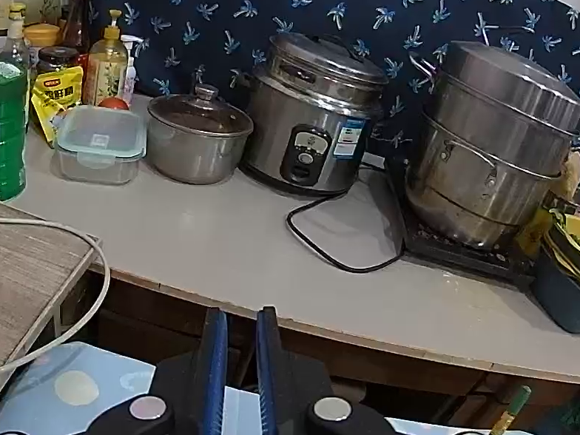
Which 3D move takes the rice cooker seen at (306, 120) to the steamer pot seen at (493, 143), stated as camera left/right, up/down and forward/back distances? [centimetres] 28.7 centimeters to the right, 4.4 centimeters down and 12.0 centimeters back
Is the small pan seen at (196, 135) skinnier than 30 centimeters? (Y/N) Y
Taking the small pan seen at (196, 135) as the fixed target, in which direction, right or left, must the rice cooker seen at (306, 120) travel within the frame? left
